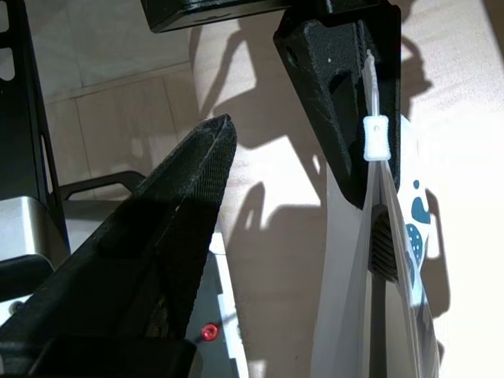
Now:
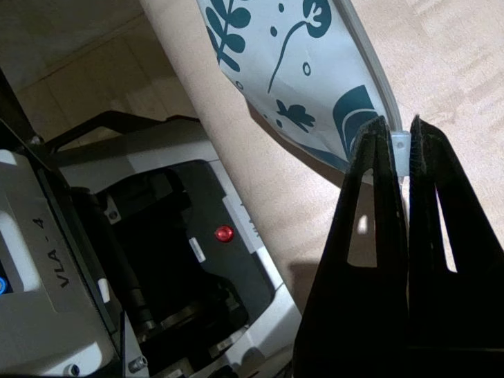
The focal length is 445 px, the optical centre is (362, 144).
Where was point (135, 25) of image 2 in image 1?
[178, 71]
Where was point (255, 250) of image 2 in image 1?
[235, 357]
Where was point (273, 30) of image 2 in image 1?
out of view
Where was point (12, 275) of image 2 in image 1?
out of view
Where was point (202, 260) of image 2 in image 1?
hidden
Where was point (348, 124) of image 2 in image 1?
out of view
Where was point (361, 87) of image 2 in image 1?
out of view
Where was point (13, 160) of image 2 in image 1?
hidden
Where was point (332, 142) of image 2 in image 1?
out of view
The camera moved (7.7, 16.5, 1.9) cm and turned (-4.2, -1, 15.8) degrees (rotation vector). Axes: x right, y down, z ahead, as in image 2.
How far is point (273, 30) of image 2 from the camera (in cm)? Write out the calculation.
Same point in image 1: out of view, so can't triangulate
Estimated depth ~ 15.5 cm
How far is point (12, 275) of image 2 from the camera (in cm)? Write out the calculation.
Same point in image 1: out of view, so can't triangulate
Estimated depth ~ 33.3 cm
